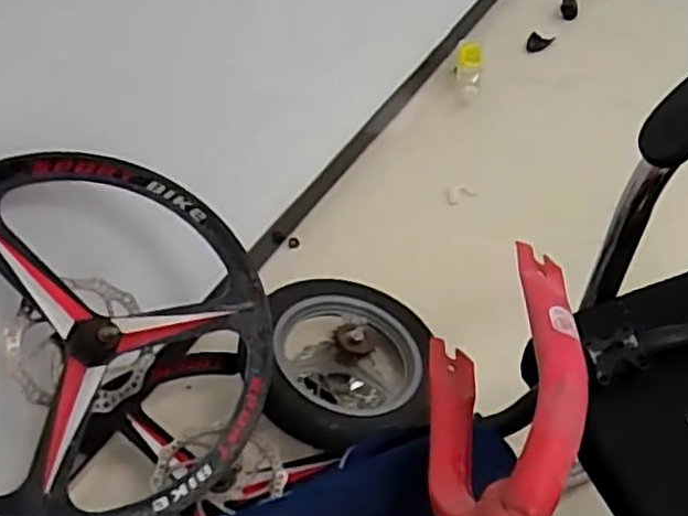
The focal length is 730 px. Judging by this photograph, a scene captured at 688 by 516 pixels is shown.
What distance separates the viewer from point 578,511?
93.8 centimetres

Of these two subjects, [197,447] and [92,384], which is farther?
[197,447]

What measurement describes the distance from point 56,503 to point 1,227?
29.7 centimetres

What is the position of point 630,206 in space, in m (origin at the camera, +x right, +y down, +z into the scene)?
(0.227, -0.041, 0.558)

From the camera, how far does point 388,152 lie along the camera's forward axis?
56.76 inches

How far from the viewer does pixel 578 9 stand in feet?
5.618

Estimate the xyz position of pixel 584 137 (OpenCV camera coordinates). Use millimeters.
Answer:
(445, -223, 1311)

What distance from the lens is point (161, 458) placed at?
37.90 inches

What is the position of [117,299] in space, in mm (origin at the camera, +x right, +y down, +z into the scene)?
(-263, 50, 919)

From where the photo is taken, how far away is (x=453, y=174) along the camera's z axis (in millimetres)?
1383

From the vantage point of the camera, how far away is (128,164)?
91.8cm

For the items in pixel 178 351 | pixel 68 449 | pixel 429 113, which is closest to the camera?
pixel 68 449

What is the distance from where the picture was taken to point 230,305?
0.951m

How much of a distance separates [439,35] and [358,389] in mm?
897

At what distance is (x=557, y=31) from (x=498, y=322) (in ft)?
2.586

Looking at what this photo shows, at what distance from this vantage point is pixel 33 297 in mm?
851

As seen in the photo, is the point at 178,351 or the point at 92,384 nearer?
the point at 92,384

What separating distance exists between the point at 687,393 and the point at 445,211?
87.1cm

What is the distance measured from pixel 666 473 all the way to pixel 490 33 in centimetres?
141.8

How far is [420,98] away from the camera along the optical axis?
5.247 ft

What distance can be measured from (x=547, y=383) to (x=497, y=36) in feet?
4.974

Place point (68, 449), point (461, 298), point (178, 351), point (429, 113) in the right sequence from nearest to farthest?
point (68, 449)
point (178, 351)
point (461, 298)
point (429, 113)

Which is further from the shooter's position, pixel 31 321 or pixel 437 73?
pixel 437 73
